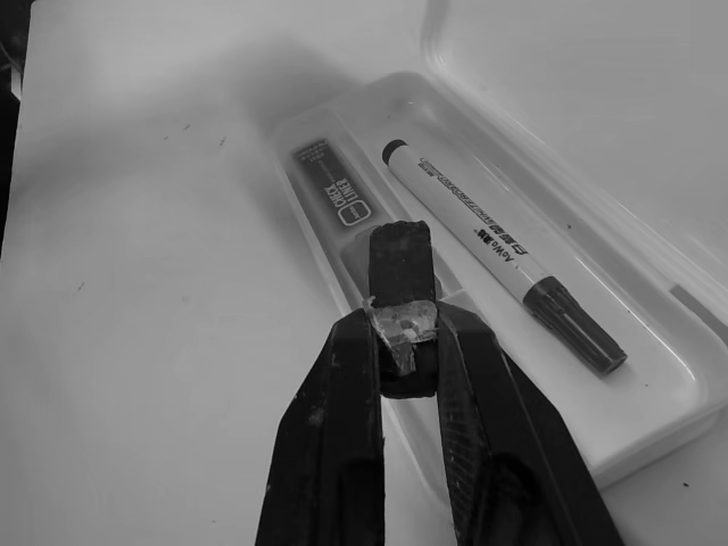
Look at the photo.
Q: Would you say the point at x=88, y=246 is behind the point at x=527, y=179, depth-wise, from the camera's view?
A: yes
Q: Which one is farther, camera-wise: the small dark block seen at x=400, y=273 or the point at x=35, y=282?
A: the point at x=35, y=282
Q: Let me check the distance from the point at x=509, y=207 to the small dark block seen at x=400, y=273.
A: 4 inches
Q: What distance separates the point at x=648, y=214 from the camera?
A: 6 inches
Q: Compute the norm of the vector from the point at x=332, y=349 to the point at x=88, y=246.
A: 8 inches
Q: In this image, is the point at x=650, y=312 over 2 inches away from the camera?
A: yes
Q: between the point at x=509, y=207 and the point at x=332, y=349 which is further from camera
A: the point at x=509, y=207
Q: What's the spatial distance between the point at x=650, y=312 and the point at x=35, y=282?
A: 11 inches
